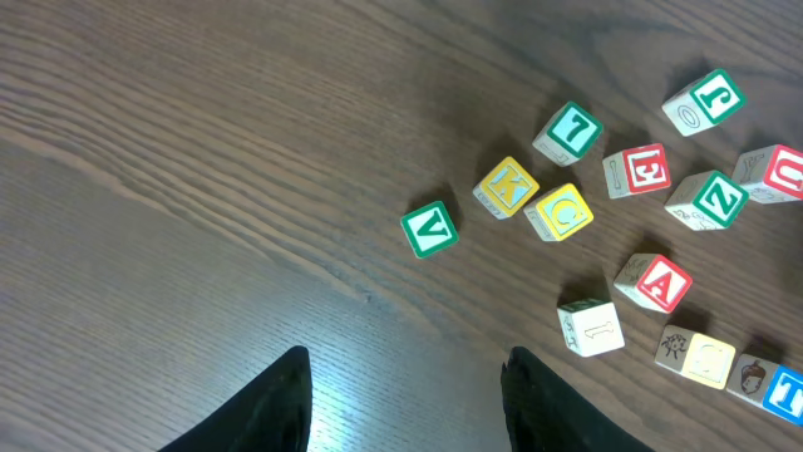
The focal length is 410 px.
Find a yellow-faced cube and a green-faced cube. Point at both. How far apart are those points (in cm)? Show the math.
Yellow-faced cube: at (558, 214), depth ≈ 27.0 cm
Green-faced cube: at (428, 225), depth ≈ 26.9 cm
Difference in the image plane ≈ 8.7 cm
Depth difference = 27.0 - 26.9 = 0.1 cm
Total distance = √(difference in the image plane² + depth difference²) = √(8.7² + 0.1²) = 8.7 cm
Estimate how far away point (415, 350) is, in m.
0.295
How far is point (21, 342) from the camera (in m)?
0.293
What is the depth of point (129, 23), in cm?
30.7
